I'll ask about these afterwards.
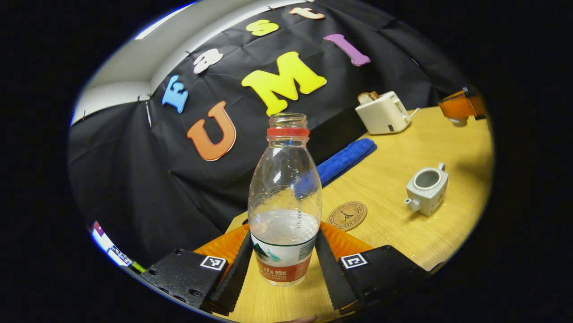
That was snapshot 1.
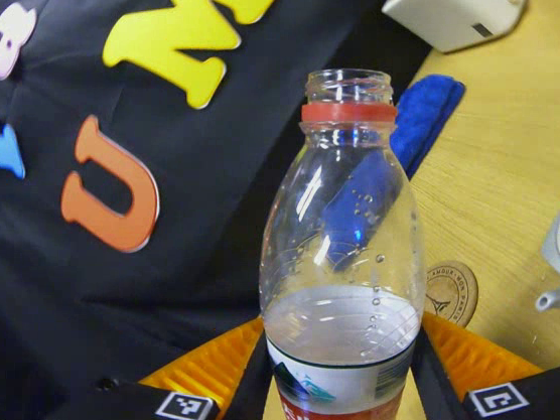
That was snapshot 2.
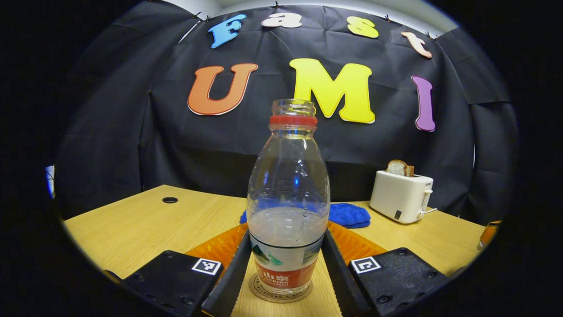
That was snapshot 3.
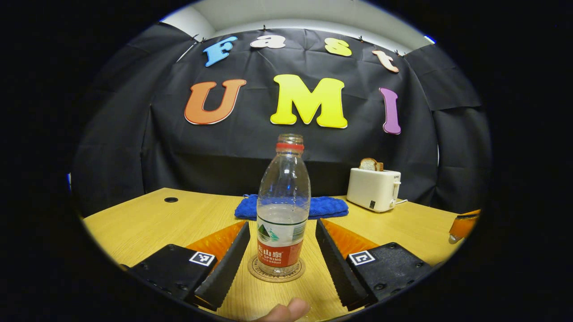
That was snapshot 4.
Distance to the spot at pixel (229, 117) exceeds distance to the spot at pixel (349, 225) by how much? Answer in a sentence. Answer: The camera's distance to the spot at pixel (229, 117) is greater than its distance to the spot at pixel (349, 225) by 19.9 centimeters.
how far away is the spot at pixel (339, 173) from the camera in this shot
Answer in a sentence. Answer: Looking through the camera, the spot at pixel (339, 173) is about 57.0 centimeters away.
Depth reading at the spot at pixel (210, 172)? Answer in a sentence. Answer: The photo places the spot at pixel (210, 172) at a depth of 50.4 centimeters.
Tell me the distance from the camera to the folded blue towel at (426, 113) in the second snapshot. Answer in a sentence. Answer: The distance from the camera to the folded blue towel at (426, 113) in the second snapshot is 38.9 centimeters.
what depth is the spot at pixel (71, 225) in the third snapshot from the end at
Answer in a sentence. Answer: Measured from the camera, the spot at pixel (71, 225) in the third snapshot from the end is 66.8 centimeters away.
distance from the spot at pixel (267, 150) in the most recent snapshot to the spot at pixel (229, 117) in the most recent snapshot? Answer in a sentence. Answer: The estimated distance from the spot at pixel (229, 117) in the most recent snapshot to the spot at pixel (267, 150) in the most recent snapshot is 21.4 centimeters.
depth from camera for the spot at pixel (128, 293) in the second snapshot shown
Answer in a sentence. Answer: The distance between the lens and the spot at pixel (128, 293) in the second snapshot shown is 69.8 centimeters.
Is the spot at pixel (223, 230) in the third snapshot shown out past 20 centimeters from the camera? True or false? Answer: True
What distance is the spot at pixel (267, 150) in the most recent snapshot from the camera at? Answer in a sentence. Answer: Along the camera's viewing axis, the spot at pixel (267, 150) in the most recent snapshot is 52.4 centimeters out.
